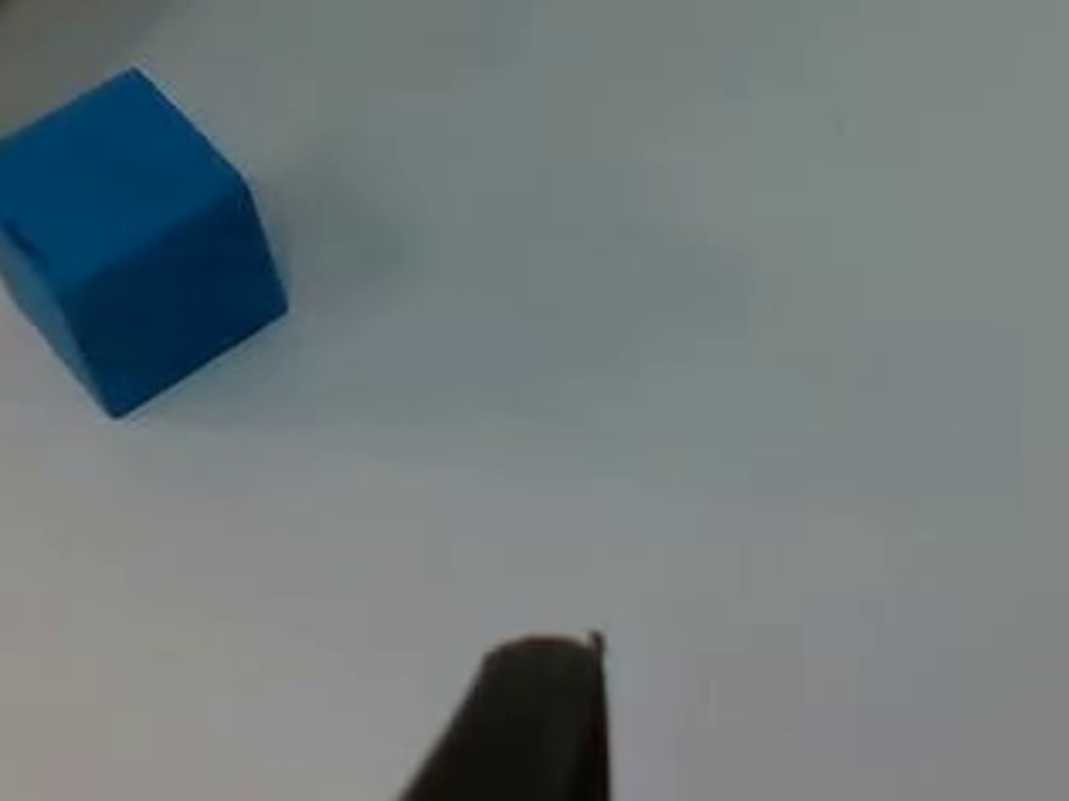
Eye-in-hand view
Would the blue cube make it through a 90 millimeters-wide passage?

Yes

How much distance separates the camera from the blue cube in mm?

452

